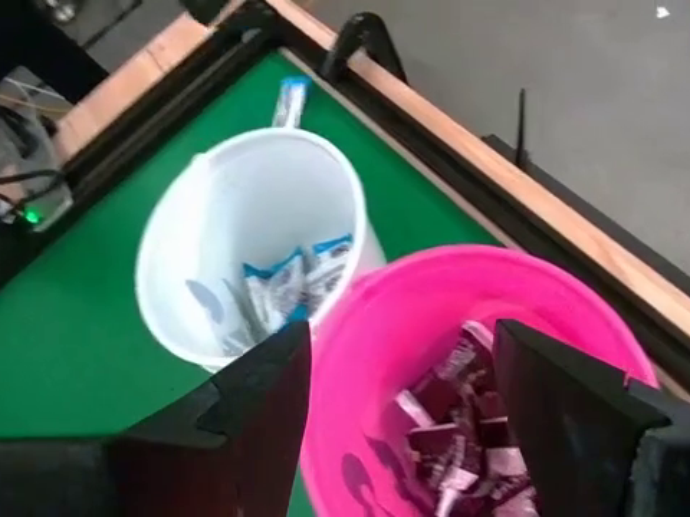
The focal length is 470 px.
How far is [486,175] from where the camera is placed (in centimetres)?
34.9

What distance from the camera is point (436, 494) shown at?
257mm

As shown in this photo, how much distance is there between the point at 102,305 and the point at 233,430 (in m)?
0.458

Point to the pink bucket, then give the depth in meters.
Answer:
[394,323], 0.254 meters

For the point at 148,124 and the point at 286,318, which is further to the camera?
the point at 148,124

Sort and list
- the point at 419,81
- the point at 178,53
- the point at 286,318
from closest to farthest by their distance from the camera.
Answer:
the point at 286,318
the point at 178,53
the point at 419,81

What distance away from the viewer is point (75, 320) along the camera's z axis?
0.467m

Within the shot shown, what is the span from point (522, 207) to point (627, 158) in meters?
1.081

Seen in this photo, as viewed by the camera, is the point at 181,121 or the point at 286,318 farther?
the point at 181,121

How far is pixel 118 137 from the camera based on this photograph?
0.540 metres

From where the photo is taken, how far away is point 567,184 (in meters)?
1.227

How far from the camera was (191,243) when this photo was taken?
322 millimetres

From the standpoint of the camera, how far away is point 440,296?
0.248 metres

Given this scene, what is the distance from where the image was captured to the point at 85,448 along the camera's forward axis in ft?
0.118

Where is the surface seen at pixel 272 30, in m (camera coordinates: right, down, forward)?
(-0.078, -0.247, 0.510)

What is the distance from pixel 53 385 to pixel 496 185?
431 mm

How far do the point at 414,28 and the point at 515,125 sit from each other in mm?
595

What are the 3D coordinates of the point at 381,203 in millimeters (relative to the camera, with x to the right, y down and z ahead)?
(31, -46, 389)
